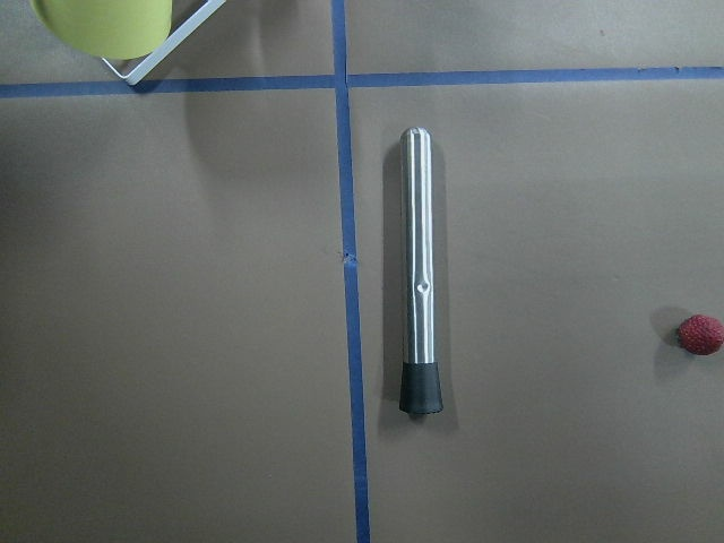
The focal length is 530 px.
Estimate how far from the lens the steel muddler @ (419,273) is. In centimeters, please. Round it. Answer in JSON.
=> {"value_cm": 38}
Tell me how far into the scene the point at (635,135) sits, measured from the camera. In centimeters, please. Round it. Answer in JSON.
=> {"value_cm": 41}
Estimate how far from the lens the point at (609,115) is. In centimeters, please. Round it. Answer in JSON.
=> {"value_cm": 41}
